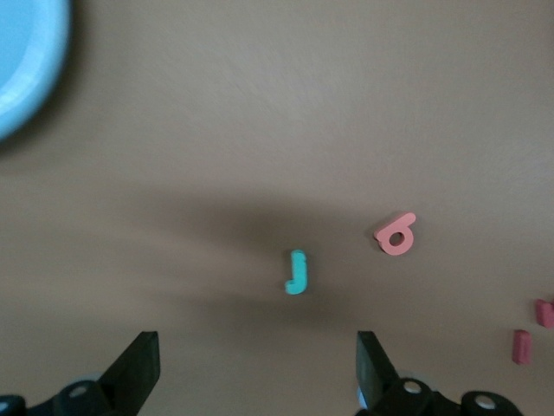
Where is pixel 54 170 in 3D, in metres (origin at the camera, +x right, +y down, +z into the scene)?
(-0.158, -0.029, 0.232)

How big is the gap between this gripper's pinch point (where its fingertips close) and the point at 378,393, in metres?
0.07

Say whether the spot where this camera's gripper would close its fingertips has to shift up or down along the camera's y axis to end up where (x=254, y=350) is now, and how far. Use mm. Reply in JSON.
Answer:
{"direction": "down", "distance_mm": 48}

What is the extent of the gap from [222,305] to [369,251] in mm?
119

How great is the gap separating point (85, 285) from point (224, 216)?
0.386 feet

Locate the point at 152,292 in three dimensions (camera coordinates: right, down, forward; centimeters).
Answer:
(-9.6, 6.1, 25.2)

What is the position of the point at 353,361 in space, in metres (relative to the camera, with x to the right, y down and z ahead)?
(0.060, 0.122, 0.271)

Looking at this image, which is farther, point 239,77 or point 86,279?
point 86,279

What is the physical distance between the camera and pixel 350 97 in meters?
0.23

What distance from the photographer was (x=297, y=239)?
0.819 ft

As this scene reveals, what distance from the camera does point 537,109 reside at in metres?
0.24

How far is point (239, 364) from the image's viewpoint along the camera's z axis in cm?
26.6

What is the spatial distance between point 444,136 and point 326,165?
0.286 ft

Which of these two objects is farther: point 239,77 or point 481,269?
point 481,269

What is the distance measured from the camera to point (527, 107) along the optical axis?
23.8 centimetres

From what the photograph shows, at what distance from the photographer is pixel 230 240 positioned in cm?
24.8

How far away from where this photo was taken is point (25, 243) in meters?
0.24

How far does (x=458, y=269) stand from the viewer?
0.26 m

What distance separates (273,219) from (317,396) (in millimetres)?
153

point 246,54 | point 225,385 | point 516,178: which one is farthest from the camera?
point 225,385

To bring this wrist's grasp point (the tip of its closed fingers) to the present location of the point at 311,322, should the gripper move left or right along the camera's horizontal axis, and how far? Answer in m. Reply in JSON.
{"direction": "right", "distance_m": 0.035}

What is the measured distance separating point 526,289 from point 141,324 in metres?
0.30

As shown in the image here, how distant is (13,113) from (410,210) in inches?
10.70

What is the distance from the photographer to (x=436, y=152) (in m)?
0.24

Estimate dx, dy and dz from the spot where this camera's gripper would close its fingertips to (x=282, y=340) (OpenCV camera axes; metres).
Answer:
(0.013, 0.039, 0.100)

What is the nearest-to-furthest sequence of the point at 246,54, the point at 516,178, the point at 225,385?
the point at 246,54 → the point at 516,178 → the point at 225,385

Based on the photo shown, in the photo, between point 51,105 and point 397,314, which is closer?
point 51,105
